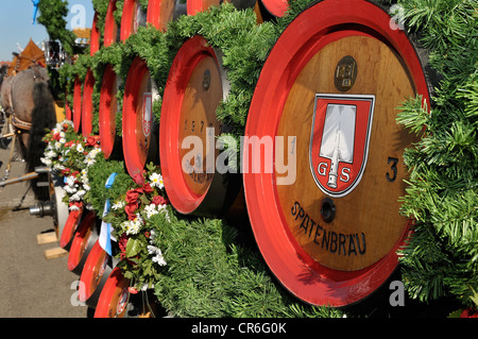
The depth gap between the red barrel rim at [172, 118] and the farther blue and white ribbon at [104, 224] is 0.41 m.
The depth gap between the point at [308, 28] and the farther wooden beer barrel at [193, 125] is 0.62 m.
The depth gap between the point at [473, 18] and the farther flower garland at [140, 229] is 1.08 m.
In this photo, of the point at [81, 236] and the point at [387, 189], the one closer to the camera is the point at [387, 189].
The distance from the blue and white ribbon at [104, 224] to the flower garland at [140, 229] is 0.43 m.
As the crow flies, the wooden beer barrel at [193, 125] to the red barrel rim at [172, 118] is 0.14 m.
